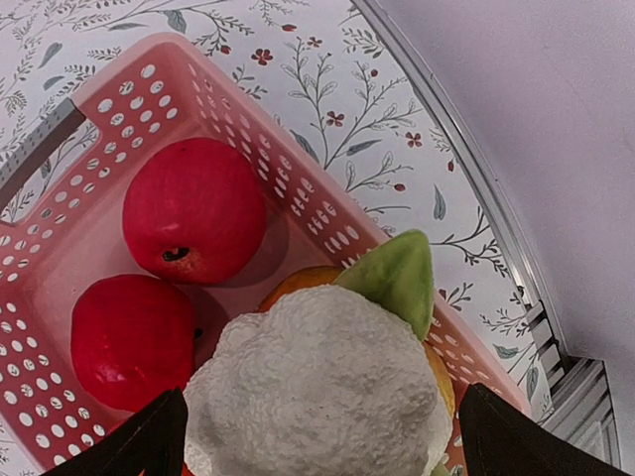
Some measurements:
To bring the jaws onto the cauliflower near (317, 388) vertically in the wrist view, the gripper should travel 0.7cm up.
